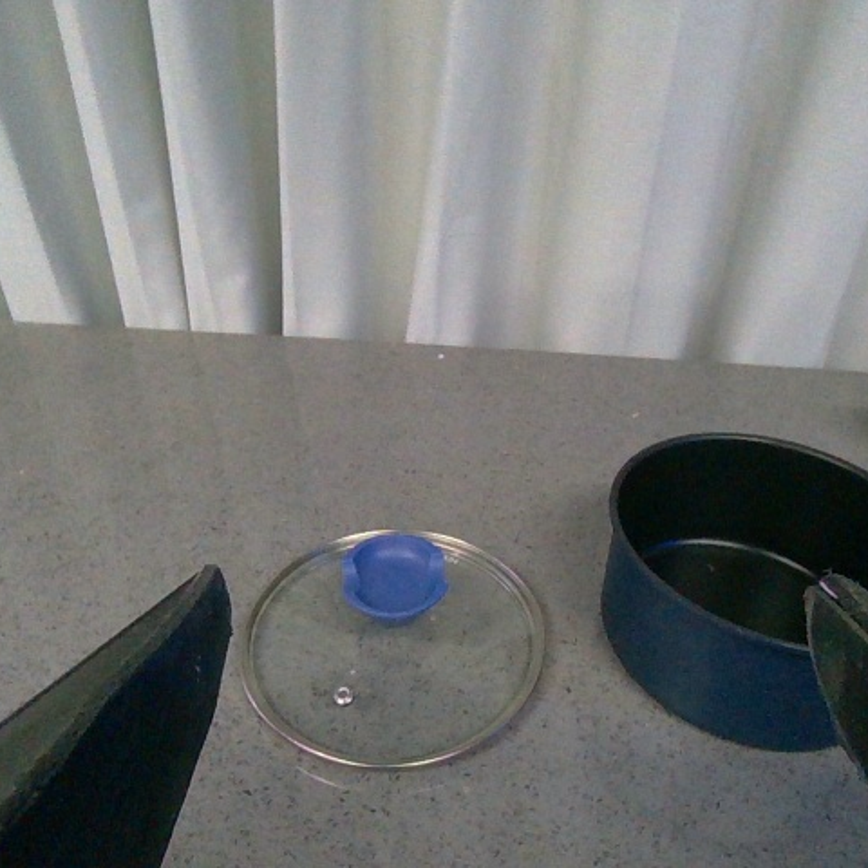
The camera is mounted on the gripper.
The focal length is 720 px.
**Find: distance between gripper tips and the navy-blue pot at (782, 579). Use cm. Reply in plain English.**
From the fingertips, the distance to the navy-blue pot at (782, 579) comes to 40.6 centimeters.

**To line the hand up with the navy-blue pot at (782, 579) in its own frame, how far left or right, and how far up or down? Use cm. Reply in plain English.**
To center the navy-blue pot at (782, 579) on the tool axis, the gripper moves 20.2 centimeters right and 22.7 centimeters down.

